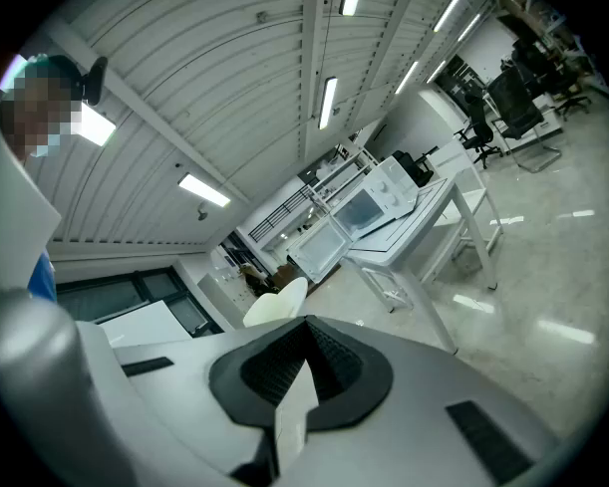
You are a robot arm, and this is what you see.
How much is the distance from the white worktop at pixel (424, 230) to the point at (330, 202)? Estimated: 336.1 cm.
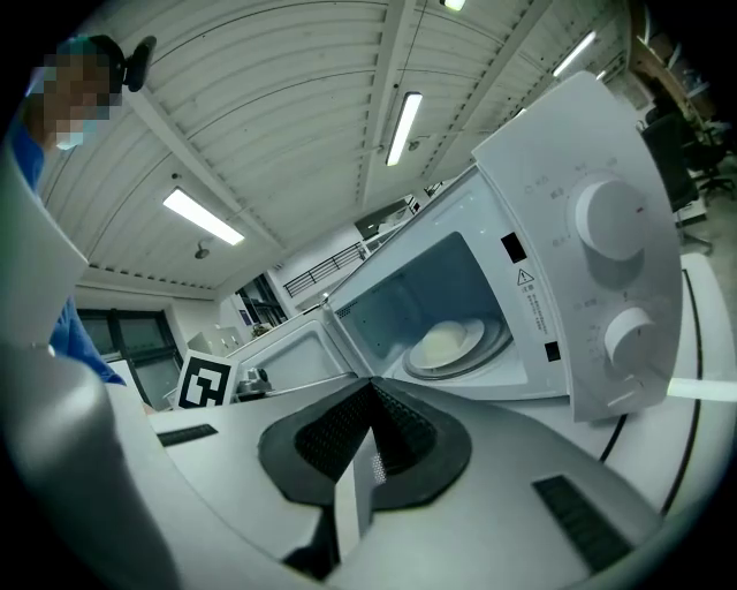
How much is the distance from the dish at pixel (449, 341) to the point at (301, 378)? Estimated: 27.4 cm.
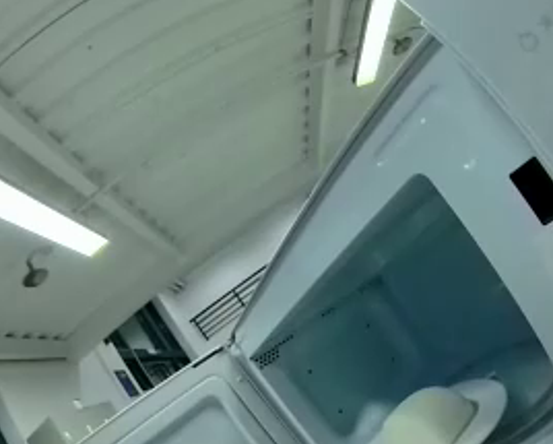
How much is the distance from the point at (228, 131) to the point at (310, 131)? Estimated: 101.2 cm.
